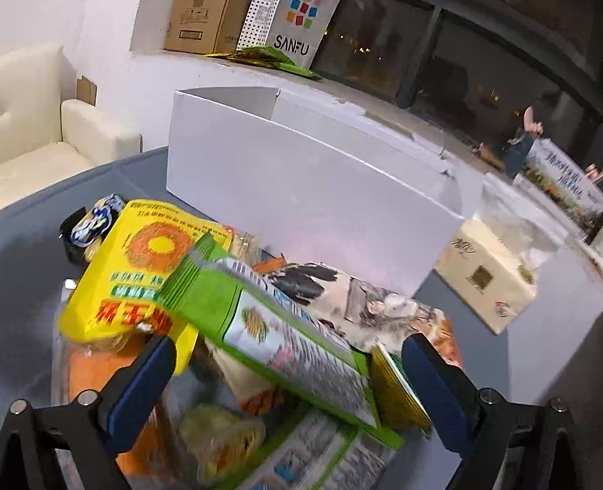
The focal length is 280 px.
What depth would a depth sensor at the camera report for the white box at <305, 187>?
Roughly 21.8 centimeters.
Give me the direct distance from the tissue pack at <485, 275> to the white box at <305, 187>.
Roughly 23.3 centimeters.
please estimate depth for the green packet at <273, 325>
Roughly 13.0 centimeters.
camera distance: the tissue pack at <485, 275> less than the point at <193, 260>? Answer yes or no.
No.
